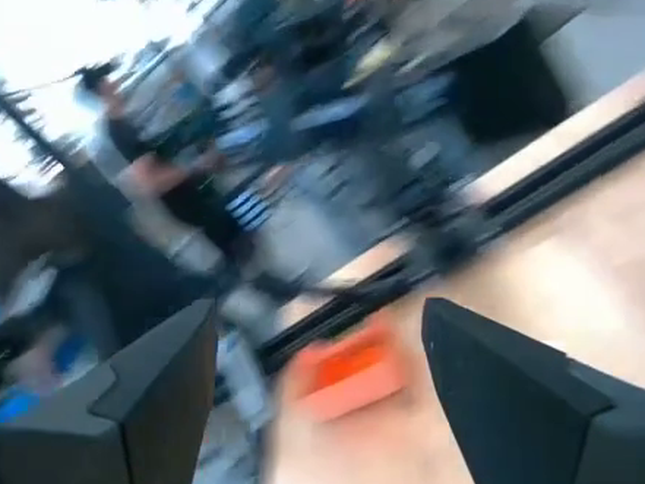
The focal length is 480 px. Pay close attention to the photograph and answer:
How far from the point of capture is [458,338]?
92 mm

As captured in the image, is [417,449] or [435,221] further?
[435,221]

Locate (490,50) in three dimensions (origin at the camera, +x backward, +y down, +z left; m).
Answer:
(-2.320, -0.927, -0.807)

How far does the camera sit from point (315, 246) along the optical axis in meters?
2.954

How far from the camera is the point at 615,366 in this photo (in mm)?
447

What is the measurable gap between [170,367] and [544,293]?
57.0 cm

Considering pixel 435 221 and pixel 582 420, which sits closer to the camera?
pixel 582 420

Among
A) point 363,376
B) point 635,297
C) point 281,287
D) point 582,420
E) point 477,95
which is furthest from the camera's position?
point 477,95

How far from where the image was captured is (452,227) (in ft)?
2.280

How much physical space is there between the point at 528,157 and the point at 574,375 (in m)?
0.785

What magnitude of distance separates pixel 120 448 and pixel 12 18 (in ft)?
14.636

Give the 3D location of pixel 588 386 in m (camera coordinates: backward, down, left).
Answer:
(-0.070, 0.021, -0.038)

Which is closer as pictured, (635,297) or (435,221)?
(635,297)

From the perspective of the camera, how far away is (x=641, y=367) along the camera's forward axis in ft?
1.418

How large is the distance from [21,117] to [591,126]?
0.828m

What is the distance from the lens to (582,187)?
0.660 metres

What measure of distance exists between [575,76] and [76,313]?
112.95 inches

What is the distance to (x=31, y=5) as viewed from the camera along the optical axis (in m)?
3.421

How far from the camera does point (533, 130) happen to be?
247.5 cm

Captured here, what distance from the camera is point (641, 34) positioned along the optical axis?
8.580 ft

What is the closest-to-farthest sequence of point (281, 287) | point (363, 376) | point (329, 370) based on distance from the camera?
point (363, 376) → point (329, 370) → point (281, 287)

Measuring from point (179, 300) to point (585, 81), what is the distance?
8.837ft

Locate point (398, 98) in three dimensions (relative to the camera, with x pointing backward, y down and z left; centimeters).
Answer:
(-42.1, -12.7, -6.6)
